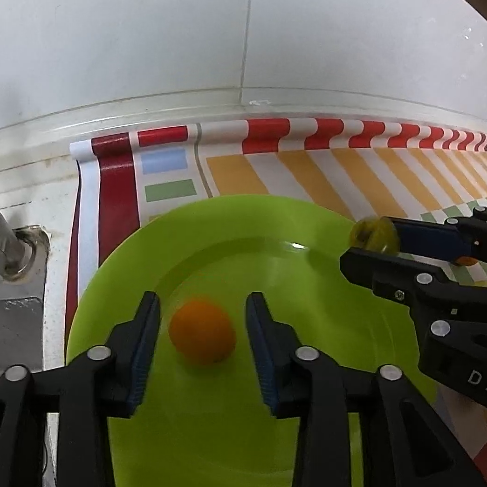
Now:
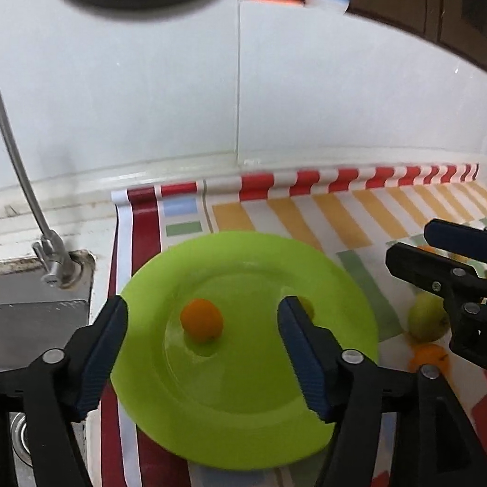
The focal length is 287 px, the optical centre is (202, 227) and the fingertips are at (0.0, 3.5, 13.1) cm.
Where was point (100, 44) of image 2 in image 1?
out of view
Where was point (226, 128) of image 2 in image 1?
[228, 56]
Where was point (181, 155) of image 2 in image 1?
[165, 90]
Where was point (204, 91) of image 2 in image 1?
[201, 5]
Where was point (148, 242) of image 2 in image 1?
[122, 210]
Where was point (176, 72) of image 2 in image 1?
out of view
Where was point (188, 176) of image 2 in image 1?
[175, 119]
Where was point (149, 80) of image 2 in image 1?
out of view
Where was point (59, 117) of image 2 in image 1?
[0, 47]
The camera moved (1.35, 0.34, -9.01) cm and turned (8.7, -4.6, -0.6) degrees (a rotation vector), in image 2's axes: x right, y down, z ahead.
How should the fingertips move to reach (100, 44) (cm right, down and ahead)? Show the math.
In image 1: out of view, so can't triangulate
Depth by eye ≈ 23.2 cm
Right of the camera ≈ -10.2 cm
Down from the camera ≈ -18.4 cm
From the fingertips = (right, down, depth) - fingertips = (-10.2, -18.4, 23.2) - (0.0, 3.5, 13.1) = (-10.2, -21.9, 10.1) cm
If I closed now, would that point be between the fingertips? no
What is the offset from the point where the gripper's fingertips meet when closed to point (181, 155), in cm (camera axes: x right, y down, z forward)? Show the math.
In image 1: (165, 90)
Lens distortion: too large to triangulate
Depth by eye ≈ 33.6 cm
Right of the camera ≈ -2.5 cm
Down from the camera ≈ -8.6 cm
From the fingertips = (right, down, depth) - fingertips = (-2.5, -8.6, 33.6) - (0.0, 3.5, 13.1) = (-2.5, -12.1, 20.5) cm
If I closed now, would that point be between the fingertips? no
